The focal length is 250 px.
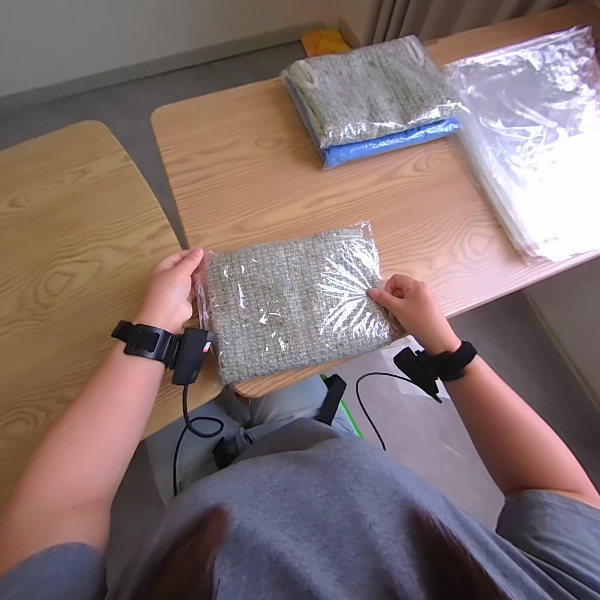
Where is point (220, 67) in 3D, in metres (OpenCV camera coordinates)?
(-0.552, -1.621, 1.775)

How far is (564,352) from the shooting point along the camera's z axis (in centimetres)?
119.0

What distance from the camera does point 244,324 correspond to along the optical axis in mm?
359

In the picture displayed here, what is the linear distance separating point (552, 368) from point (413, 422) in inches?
29.50

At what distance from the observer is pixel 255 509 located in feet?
0.71

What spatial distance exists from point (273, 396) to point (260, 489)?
0.34m

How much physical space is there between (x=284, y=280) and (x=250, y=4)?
2.12 metres

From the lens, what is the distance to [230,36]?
1630 millimetres

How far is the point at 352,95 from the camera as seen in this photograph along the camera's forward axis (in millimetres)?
457

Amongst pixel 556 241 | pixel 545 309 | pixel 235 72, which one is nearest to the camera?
pixel 556 241

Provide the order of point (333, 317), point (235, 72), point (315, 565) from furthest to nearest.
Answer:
point (235, 72)
point (333, 317)
point (315, 565)

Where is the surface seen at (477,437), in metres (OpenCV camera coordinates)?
(0.234, 0.182, 0.336)

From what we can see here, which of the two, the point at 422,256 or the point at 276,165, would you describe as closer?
the point at 422,256

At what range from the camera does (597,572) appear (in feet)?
0.60

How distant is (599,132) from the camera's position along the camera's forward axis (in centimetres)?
49.0

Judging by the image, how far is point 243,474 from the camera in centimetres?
25.1

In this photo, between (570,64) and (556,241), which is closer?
(556,241)

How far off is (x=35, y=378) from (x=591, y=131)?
1055mm

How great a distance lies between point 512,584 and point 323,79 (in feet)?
2.17

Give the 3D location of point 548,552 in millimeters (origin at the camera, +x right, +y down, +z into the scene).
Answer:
(196, 199, 201)

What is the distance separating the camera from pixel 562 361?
1.15 meters

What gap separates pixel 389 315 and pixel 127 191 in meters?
0.51

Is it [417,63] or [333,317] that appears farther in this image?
[417,63]
